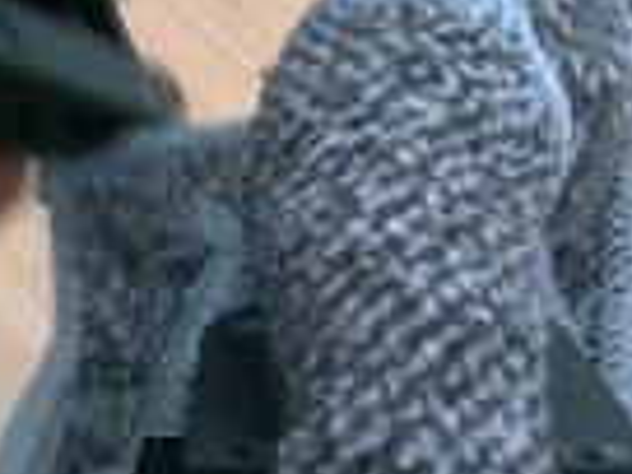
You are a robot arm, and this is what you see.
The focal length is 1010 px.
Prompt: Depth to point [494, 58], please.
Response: 89 millimetres

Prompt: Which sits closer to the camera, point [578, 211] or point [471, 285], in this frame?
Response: point [471, 285]

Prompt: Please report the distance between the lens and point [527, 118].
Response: 88 millimetres

